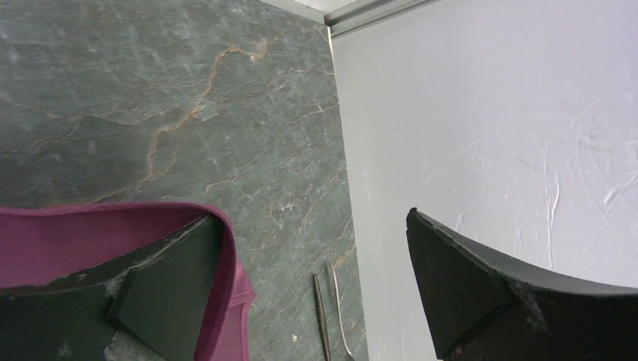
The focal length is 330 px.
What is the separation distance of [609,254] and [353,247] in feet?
0.95

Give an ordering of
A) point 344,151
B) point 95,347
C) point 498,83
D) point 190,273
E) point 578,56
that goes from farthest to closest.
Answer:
point 344,151
point 498,83
point 578,56
point 190,273
point 95,347

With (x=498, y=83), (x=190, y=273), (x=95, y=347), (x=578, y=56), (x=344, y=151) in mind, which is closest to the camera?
(x=95, y=347)

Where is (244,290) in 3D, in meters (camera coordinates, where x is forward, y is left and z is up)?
(0.315, 0.070, -0.106)

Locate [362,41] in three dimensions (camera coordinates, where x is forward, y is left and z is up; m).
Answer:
(0.467, -0.065, 0.202)

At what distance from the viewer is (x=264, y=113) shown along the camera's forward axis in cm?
34.8

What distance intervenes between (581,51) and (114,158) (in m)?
0.44

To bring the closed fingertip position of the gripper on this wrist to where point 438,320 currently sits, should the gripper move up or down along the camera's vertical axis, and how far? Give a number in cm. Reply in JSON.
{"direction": "down", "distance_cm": 3.1}

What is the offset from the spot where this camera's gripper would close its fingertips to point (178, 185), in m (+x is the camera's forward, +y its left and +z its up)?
(0.119, 0.113, 0.014)

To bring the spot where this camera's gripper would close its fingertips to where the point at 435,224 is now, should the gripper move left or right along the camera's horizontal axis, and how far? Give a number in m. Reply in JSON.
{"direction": "right", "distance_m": 0.045}

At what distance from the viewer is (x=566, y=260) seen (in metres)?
0.36

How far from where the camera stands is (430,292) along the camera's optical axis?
11.8cm

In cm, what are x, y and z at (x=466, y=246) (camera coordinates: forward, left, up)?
(9.9, -4.5, -2.0)

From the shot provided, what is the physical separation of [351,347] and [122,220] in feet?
1.20

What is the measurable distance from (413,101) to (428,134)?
0.05 metres

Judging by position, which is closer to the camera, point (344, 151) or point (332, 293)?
point (332, 293)

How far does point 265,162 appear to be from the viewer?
34.5 cm

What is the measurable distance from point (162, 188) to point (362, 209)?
0.31 m

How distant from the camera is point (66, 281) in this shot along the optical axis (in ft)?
0.24

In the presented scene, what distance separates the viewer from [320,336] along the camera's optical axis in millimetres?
406

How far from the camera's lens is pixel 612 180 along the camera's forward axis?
330 mm

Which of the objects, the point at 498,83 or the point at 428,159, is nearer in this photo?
the point at 498,83

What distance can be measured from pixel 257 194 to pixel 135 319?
259 mm

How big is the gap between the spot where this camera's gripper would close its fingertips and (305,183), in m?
0.25

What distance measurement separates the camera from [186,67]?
0.912ft

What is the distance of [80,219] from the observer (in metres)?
0.21
